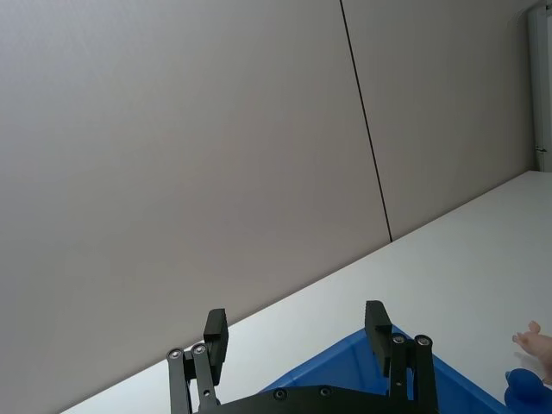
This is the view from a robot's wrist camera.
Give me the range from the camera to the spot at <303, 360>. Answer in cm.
approximately 44.9 centimeters
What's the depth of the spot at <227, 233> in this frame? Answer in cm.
approximately 54.5 centimeters
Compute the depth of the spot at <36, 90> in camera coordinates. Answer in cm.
approximately 41.7 centimeters
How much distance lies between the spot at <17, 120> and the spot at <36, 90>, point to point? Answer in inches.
approximately 1.7 inches
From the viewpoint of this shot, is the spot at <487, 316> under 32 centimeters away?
no
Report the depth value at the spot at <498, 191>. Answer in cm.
approximately 74.3 centimeters
